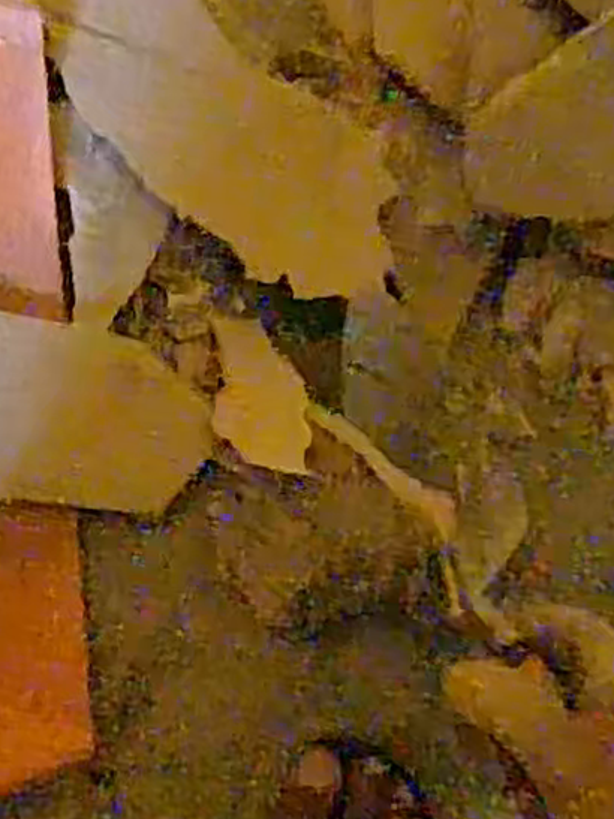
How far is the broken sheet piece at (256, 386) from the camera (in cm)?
52.2
